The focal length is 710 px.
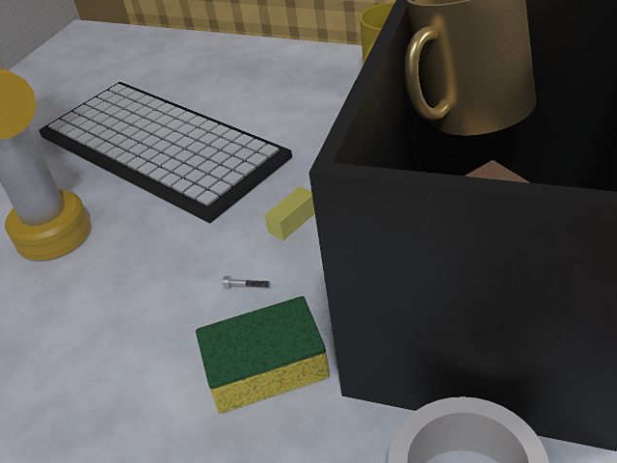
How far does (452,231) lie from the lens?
400mm

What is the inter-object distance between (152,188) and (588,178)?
44.7 cm

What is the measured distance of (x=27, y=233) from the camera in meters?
0.69

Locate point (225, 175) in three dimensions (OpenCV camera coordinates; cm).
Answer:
(-8.9, -6.0, 75.5)

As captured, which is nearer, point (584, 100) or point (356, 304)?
point (356, 304)

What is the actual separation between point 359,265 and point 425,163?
30.8 centimetres

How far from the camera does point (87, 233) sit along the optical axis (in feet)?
2.38

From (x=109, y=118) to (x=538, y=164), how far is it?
50.6 cm

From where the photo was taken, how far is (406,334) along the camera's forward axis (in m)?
0.47

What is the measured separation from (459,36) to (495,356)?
0.772 feet

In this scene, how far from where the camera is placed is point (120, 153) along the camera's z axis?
80.7 centimetres

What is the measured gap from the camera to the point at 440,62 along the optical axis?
545 mm

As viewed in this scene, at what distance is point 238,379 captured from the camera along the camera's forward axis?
0.53 m

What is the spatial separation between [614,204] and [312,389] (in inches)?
11.38

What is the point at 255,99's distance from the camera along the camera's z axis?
89.2 centimetres

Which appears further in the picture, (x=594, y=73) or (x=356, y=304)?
(x=594, y=73)

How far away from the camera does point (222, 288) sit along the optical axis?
0.65m

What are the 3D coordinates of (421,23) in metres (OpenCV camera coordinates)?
(0.086, -0.158, 0.537)

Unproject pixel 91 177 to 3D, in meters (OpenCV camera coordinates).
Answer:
(-0.247, -0.061, 0.808)

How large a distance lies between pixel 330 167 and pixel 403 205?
0.155ft
